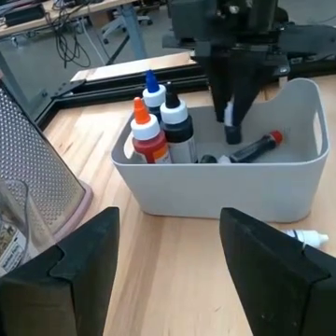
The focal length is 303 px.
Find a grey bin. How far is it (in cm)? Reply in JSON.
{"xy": [300, 168], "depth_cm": 22.8}
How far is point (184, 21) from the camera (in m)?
0.255
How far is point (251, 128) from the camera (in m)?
0.362
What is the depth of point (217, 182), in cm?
26.3
